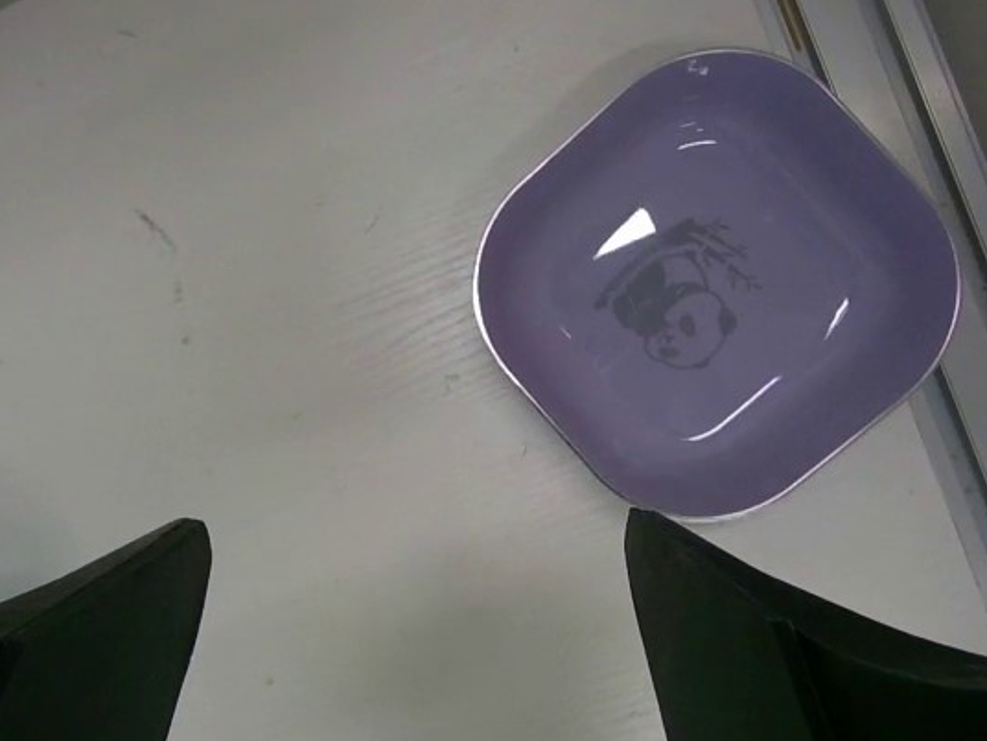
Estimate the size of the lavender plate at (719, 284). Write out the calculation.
Physical size ≈ 14.5 cm
Opposite edges: (556, 428), (878, 144)
Size in pixels = sqrt((878 - 556)^2 + (428 - 144)^2) = 429 px
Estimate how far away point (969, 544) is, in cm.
27.4
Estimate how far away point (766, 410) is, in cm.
27.2
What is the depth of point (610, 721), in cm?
29.5
